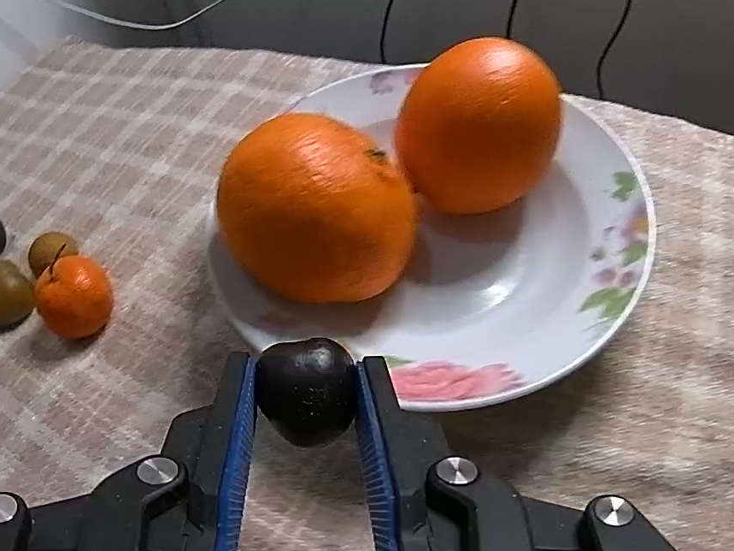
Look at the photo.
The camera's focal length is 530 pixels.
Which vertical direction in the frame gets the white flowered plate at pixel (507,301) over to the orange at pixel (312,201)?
up
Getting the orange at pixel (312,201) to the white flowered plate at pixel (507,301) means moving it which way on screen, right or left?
right
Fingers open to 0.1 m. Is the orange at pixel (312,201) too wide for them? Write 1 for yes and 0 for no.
0
